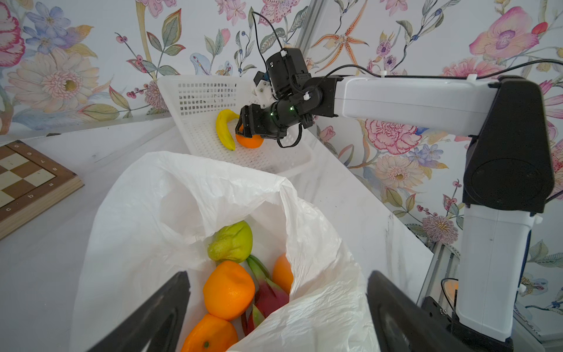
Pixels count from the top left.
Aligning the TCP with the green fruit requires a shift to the left.
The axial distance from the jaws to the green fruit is 176 mm.
